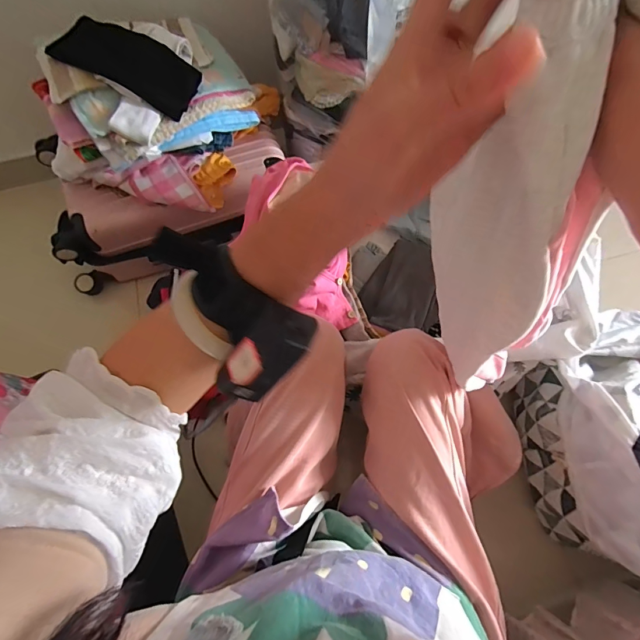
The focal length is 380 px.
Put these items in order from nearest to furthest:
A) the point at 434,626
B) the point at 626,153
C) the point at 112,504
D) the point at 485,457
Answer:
the point at 626,153
the point at 112,504
the point at 434,626
the point at 485,457

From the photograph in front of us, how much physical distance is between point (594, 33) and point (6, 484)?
0.34m

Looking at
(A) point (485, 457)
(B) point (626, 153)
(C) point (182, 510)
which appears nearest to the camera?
(B) point (626, 153)

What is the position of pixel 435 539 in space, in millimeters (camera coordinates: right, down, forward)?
(130, 247, 426)

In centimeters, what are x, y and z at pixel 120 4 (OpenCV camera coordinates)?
(-69.7, -110.7, 135.2)

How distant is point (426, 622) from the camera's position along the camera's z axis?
0.941 feet

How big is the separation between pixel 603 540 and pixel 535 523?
0.639ft

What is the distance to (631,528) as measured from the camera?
19.95 inches

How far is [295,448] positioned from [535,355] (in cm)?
40.7

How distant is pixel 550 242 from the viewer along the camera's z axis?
0.653ft

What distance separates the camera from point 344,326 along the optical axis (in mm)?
636

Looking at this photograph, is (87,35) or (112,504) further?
(87,35)

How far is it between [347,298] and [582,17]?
1.690 ft

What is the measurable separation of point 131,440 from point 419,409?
354 mm

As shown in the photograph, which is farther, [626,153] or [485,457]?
[485,457]

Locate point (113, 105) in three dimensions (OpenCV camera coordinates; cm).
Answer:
(-40.2, -41.8, 75.1)

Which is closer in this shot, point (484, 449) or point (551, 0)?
point (551, 0)

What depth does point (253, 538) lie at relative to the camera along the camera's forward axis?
16.72 inches

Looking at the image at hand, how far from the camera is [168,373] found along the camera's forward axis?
0.824 feet

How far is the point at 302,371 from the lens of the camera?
49.4 centimetres

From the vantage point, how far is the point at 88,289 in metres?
1.00

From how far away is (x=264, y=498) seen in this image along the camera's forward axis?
44.2 cm

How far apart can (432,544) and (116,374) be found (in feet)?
1.24
